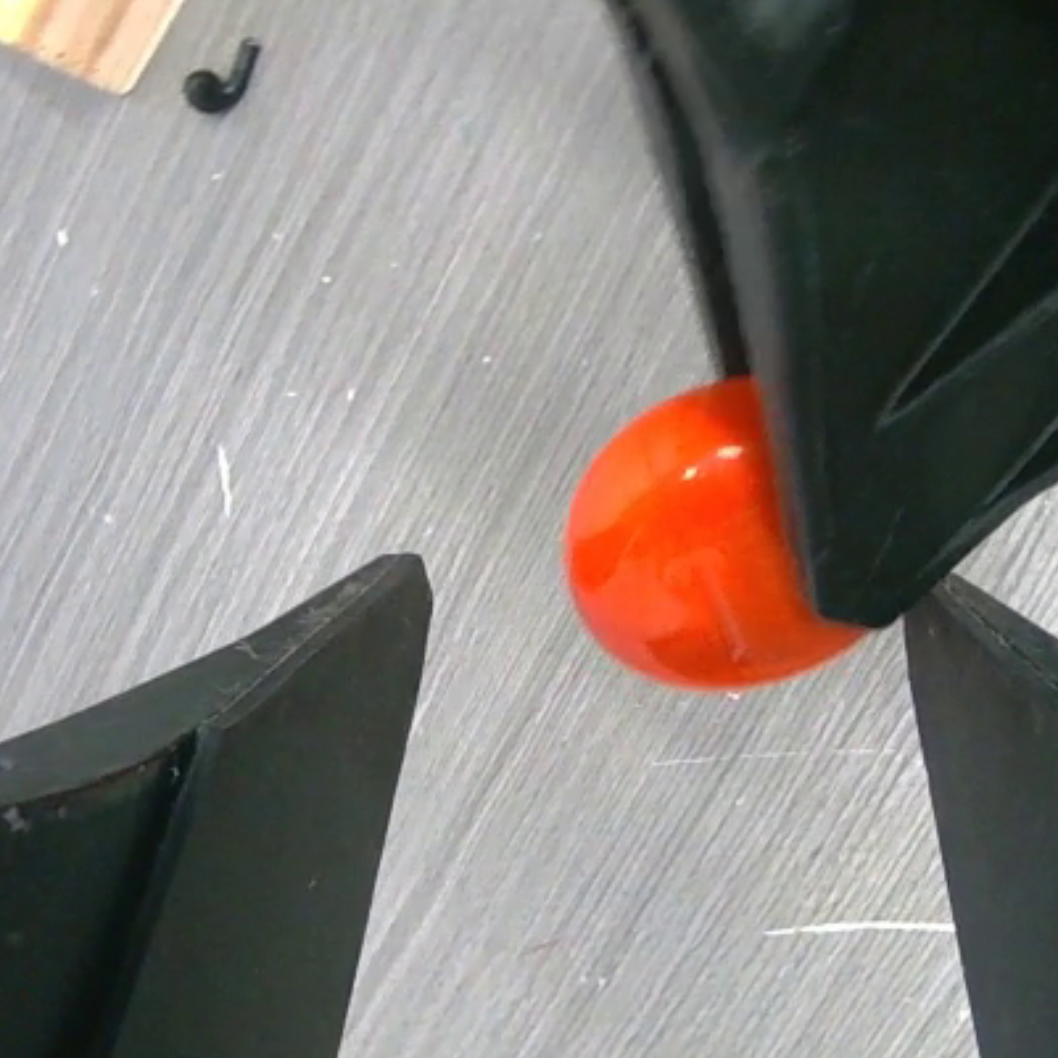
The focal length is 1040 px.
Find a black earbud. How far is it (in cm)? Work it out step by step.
Position in the image: (209, 91)
Opposite edges: (191, 102), (254, 64)
Size in the image = sqrt((254 - 191)^2 + (102 - 64)^2) = 74 px
True size ≈ 2.6 cm
Distance from the camera = focal length * true size / size in the image = 1040 * 2.6 / 74 = 36.5 cm
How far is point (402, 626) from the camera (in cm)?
13.6
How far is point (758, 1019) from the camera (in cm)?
31.7
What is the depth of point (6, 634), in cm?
40.4
